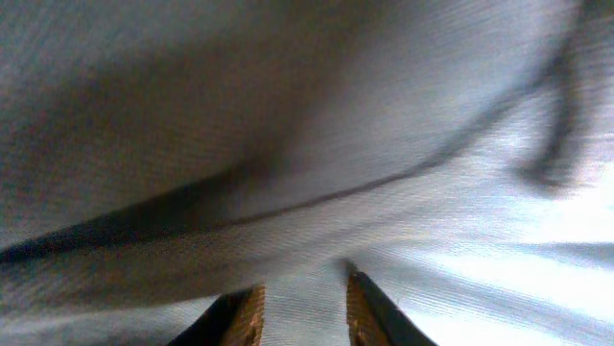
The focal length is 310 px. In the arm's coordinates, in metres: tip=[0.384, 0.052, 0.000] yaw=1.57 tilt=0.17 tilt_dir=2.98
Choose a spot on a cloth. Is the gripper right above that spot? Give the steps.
Cloth: pixel (284, 102)
Where the gripper would land: (304, 283)
Gap right in the picture ≈ -0.005 m
Gap up in the picture ≈ 0.054 m
Picture right, in the arm's axes = (cos(yaw), sin(yaw)) = (cos(1.57), sin(1.57)) = (0.001, 1.000)
Picture up, in the arm's axes = (-sin(yaw), cos(yaw)) = (-1.000, 0.001)
Move = gap right · picture right + gap up · picture up = -0.005 · (0.001, 1.000) + 0.054 · (-1.000, 0.001) = (-0.054, -0.005) m
New position = tip + move = (0.384, 0.052) + (-0.054, -0.005) = (0.330, 0.047) m
Length of the move = √((-0.054)² + (-0.005)²) = 0.054 m
Lined up (within 0.02 m)? 0.054 ≥ 0.02, so no
